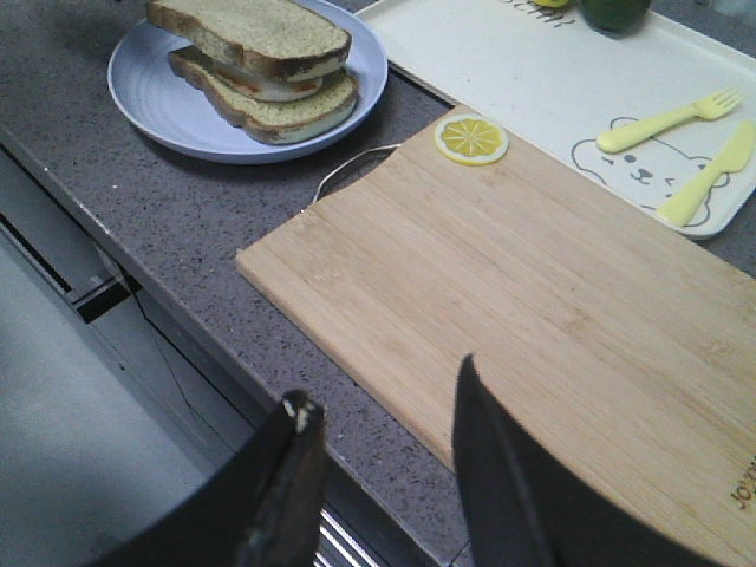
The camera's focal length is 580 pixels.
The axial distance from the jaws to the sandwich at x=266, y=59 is 35.2 centimeters.
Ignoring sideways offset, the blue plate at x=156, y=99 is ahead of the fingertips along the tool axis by 40.5 centimeters.
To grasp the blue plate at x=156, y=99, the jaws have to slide left.
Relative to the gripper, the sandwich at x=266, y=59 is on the left.
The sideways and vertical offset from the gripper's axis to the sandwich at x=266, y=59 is 8.4 centimeters left and 6.5 centimeters up.
